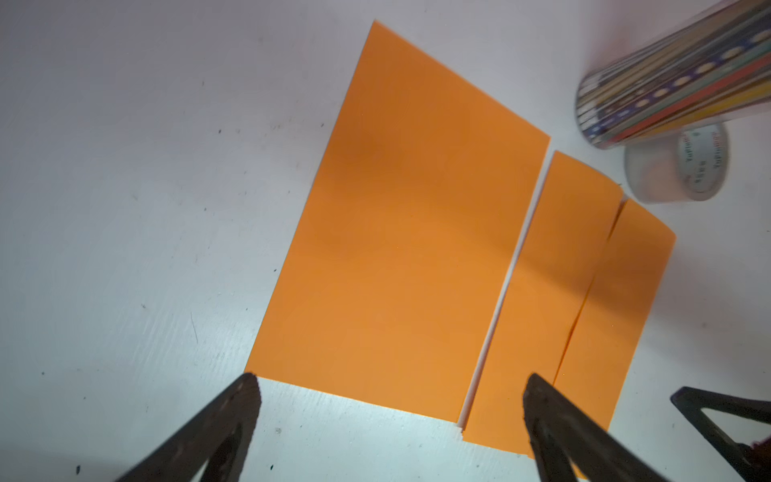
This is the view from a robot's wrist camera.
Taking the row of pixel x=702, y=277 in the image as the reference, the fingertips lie below it.
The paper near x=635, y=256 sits 38.9 centimetres from the gripper's fingertips.
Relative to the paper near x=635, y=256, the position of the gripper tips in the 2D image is lower.
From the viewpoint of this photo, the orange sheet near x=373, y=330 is 24.4 centimetres away.
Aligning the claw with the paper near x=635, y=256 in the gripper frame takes 30.8 centimetres right and 8.2 centimetres down.
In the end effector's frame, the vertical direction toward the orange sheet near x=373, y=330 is down.
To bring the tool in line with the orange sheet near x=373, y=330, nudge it left.
